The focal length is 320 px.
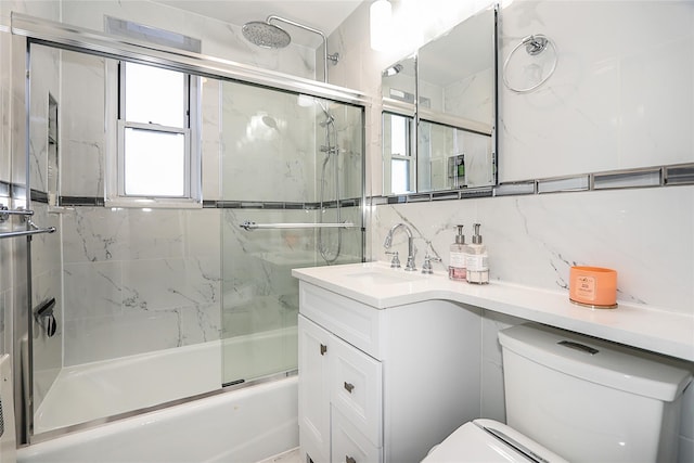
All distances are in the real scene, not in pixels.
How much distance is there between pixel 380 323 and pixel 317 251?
0.99m

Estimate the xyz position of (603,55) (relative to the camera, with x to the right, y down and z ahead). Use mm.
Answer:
(736, -504, 911)

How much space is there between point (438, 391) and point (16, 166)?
5.91 ft

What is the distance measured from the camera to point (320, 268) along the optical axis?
1.63 meters

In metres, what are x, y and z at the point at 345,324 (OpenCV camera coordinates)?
(-0.01, 0.33, 1.14)

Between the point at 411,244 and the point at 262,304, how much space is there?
2.93 feet

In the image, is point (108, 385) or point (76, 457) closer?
point (76, 457)

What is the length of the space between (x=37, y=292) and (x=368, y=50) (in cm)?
213

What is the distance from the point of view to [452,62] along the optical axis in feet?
4.44

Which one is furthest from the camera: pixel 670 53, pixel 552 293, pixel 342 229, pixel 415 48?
pixel 342 229

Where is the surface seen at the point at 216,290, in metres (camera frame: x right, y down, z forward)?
(-0.94, 0.42, 2.27)

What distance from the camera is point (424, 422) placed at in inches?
41.8

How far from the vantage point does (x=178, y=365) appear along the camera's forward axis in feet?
6.58

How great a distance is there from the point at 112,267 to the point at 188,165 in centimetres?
83

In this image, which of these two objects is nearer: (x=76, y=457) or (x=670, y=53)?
(x=670, y=53)

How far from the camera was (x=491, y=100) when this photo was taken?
47.0 inches

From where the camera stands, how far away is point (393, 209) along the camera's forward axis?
1715mm

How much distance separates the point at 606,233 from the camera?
904mm

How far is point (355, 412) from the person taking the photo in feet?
3.54

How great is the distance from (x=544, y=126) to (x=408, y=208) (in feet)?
2.29

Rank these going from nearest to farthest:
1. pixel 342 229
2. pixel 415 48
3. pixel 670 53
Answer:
pixel 670 53 < pixel 415 48 < pixel 342 229

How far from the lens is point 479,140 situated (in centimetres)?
125

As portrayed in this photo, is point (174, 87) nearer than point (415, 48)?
No
